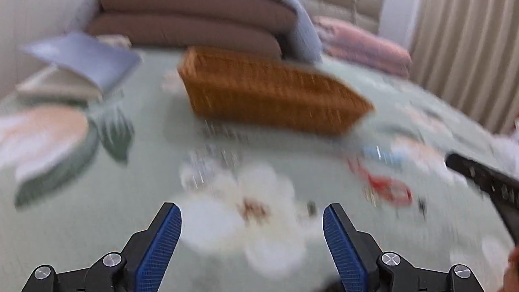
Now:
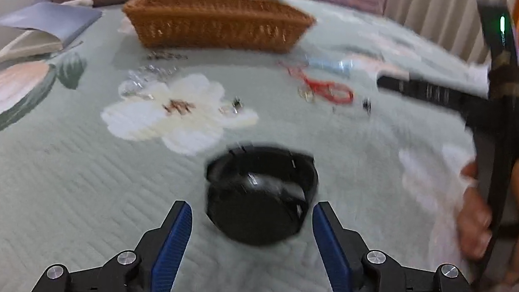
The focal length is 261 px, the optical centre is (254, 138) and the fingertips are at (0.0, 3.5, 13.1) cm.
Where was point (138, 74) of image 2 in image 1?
[199, 157]
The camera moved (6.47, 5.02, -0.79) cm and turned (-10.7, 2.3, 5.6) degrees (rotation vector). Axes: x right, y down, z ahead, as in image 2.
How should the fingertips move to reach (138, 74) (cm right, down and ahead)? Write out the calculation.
In image 1: (199, 157)
Lens distortion: too large to triangulate
Depth: about 27.5 cm
Right of the camera: about -13.4 cm
Down from the camera: about -7.4 cm
From the fingertips = (right, down, depth) - fingertips = (-13.4, -7.4, 27.5) - (0.0, 3.5, 13.1) = (-13.4, -10.9, 14.4) cm
Is that point where the fingertips would close? no
